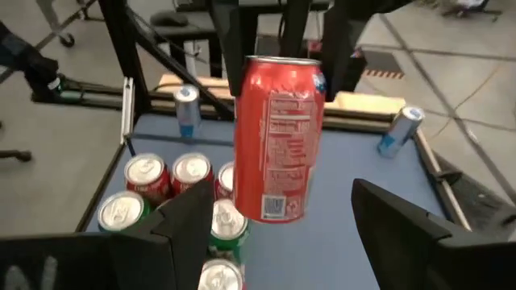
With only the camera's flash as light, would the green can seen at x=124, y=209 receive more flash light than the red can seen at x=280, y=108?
no
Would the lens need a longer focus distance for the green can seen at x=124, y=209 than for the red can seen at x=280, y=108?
yes
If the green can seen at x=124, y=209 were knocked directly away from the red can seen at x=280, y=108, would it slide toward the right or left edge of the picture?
left
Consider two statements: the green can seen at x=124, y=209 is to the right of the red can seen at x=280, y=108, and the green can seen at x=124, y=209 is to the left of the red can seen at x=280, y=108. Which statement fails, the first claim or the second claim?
the first claim
